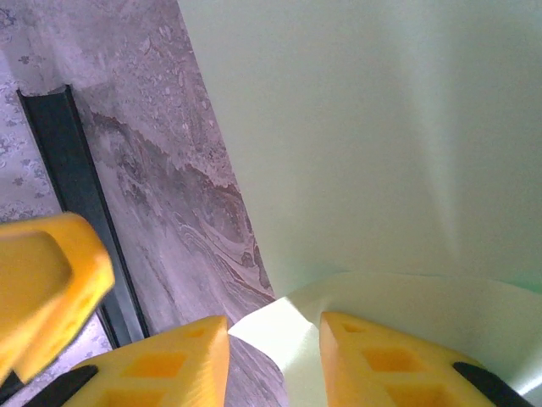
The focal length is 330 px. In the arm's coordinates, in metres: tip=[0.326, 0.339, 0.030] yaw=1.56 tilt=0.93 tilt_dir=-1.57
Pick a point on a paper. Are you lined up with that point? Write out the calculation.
Paper: pixel (486, 320)
Spot straight below the gripper: (295, 317)
Gap right in the picture ≈ 0.043 m
Gap up in the picture ≈ 0.027 m
Picture right, in the arm's axes = (cos(yaw), sin(yaw)) = (cos(1.56), sin(1.56)) = (0.011, 1.000)
Picture up, in the arm's axes = (-sin(yaw), cos(yaw)) = (-1.000, 0.011)
Move = gap right * picture right + gap up * picture up = 0.043 * (0.011, 1.000) + 0.027 * (-1.000, 0.011) = (-0.027, 0.043) m
New position = tip + move = (0.326, 0.339) + (-0.027, 0.043) = (0.299, 0.382) m
Length of the move = sqrt((-0.027)^2 + 0.043^2) = 0.051 m
Lined up (within 0.02 m)? 0.051 >= 0.02, so no
